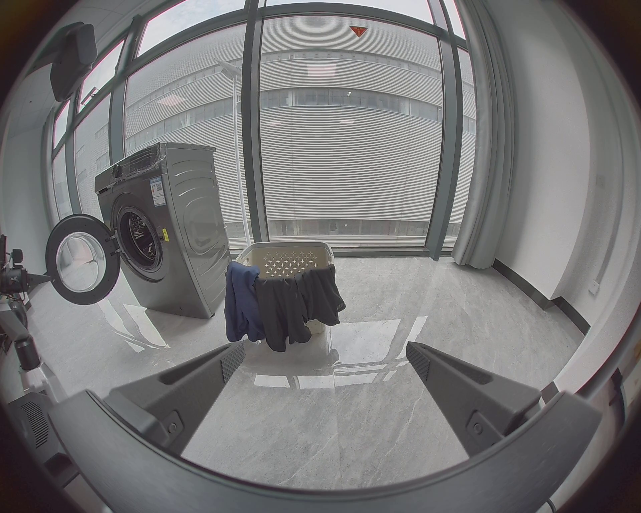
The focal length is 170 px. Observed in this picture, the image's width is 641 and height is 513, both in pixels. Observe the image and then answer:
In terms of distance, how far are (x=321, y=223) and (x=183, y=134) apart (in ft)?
4.541

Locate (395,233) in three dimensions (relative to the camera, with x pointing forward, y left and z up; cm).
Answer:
(146.2, -66.3, 19.7)

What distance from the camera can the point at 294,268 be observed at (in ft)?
2.794

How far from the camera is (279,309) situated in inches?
23.46

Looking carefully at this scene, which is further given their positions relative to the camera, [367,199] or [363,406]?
[367,199]

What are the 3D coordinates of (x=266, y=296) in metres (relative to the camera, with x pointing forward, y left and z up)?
(0.579, 0.191, -0.143)

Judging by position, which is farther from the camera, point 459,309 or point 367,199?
point 367,199

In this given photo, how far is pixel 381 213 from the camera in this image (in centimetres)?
137.3

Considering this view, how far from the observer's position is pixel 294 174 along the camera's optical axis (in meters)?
1.211

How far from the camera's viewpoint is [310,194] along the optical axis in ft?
4.217

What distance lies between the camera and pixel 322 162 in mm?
1178

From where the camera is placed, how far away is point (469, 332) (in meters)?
0.679

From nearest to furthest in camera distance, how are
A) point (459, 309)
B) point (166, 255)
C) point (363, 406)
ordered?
point (363, 406) < point (166, 255) < point (459, 309)

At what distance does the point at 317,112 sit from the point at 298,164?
408 mm

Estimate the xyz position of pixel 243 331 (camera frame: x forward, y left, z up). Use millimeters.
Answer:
(642, 321, -313)

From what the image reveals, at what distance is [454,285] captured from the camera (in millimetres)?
1046

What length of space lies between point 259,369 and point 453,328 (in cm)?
94.1

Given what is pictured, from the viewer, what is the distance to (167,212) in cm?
51.5

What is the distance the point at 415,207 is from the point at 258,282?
1389 mm

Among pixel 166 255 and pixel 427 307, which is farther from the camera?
pixel 427 307

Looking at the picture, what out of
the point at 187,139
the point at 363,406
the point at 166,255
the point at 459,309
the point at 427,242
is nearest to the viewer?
the point at 363,406

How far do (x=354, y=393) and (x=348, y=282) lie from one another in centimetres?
69.7

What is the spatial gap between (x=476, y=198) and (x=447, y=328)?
1012 mm
